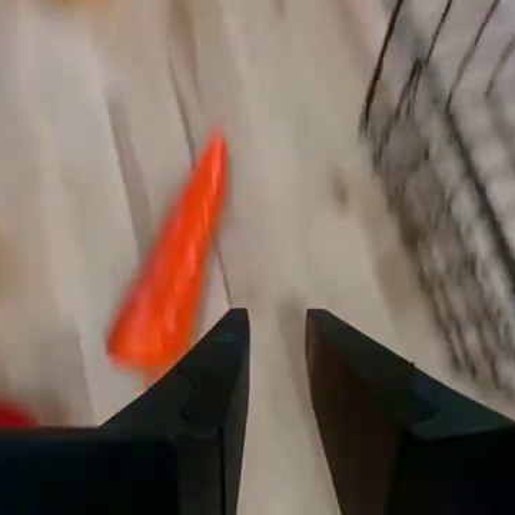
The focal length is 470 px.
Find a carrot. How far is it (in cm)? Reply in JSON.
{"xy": [168, 272], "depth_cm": 24.0}
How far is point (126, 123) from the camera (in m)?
0.284
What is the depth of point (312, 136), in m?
0.286
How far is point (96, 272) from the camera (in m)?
0.267
